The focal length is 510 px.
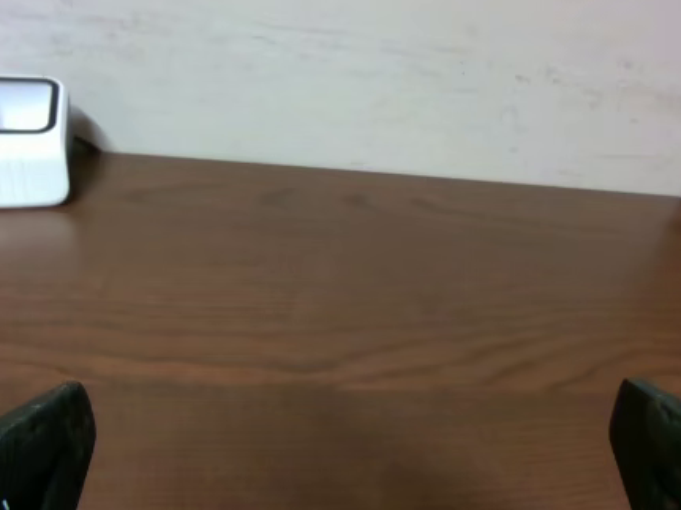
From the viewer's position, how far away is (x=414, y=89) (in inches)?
22.30

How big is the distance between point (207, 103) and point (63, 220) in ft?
0.65

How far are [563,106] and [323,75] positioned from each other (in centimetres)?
28.2

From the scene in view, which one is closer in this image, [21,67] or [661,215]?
[21,67]

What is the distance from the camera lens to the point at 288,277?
42.2cm

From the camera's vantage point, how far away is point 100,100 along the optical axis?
0.55m

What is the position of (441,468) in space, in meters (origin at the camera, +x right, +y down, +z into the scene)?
(0.056, 0.118, 0.284)

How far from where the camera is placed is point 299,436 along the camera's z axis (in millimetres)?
291

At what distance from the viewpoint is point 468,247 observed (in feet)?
1.63

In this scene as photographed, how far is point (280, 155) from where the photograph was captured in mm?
600

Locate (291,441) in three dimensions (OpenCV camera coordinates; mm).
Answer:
(-27, 104, 288)

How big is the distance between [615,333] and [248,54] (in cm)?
43.8

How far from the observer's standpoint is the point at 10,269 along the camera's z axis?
38.9 cm

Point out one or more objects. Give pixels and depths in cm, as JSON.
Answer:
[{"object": "scanner", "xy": [8, 141], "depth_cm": 43.0}, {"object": "pale wall", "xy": [367, 56], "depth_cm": 54.3}]

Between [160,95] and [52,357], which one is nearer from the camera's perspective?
[52,357]

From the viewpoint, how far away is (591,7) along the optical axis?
530 millimetres

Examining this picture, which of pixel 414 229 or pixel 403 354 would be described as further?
pixel 414 229

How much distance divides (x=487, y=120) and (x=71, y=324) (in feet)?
1.56
